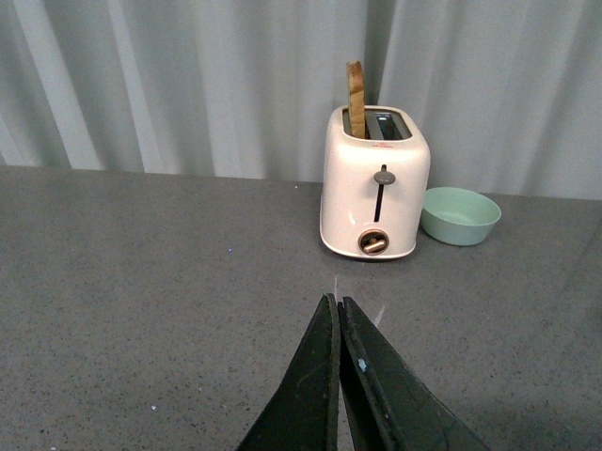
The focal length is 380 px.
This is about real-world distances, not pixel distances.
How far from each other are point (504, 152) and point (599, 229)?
198 mm

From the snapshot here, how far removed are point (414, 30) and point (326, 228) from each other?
1.139ft

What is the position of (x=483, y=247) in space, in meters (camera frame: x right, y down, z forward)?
(0.276, 0.025, 0.563)

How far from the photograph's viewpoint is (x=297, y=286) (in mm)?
477

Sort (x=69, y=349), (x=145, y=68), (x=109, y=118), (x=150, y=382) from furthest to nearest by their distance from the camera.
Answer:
(x=109, y=118)
(x=145, y=68)
(x=69, y=349)
(x=150, y=382)

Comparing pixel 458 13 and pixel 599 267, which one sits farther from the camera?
pixel 458 13

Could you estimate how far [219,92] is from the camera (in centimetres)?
65.0

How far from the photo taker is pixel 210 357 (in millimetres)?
378

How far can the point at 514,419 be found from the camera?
1.083ft

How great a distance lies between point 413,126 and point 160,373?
17.88 inches

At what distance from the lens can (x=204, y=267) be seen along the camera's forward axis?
50.7cm

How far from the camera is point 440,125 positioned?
0.663 meters

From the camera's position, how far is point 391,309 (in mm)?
445

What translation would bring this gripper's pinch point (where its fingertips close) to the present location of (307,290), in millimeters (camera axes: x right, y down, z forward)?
(-1, 54, 367)

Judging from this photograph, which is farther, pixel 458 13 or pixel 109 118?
pixel 109 118

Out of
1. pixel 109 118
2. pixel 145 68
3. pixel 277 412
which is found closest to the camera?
pixel 277 412

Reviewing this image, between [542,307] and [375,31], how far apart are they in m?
0.469

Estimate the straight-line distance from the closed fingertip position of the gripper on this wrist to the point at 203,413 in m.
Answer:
0.281

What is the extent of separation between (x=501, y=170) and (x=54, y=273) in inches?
29.66

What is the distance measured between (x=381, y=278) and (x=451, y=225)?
0.137m

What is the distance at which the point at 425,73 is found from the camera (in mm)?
618

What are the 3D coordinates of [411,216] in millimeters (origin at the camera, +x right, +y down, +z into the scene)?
(141, -18, 479)

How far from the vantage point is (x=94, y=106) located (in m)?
0.693

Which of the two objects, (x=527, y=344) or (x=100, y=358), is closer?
(x=100, y=358)

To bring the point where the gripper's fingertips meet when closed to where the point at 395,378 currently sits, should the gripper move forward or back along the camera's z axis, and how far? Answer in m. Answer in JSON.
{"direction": "back", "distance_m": 0.033}

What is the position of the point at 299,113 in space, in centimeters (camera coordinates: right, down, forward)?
(-0.2, -20.9, 66.6)

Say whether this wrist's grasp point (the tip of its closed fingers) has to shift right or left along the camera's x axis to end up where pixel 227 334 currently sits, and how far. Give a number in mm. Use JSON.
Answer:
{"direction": "left", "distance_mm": 88}
